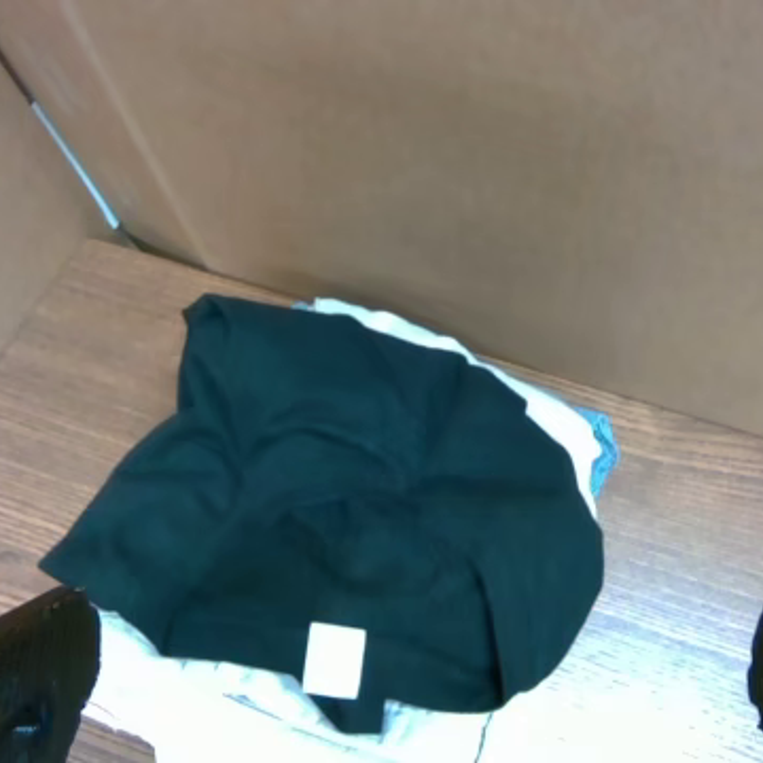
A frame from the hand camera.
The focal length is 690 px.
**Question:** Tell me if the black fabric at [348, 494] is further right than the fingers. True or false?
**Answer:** false

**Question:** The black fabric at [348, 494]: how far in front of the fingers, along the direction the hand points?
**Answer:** roughly 24.2 cm

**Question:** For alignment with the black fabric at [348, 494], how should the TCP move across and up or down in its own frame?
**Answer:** left: 4.3 cm, then down: 14.9 cm

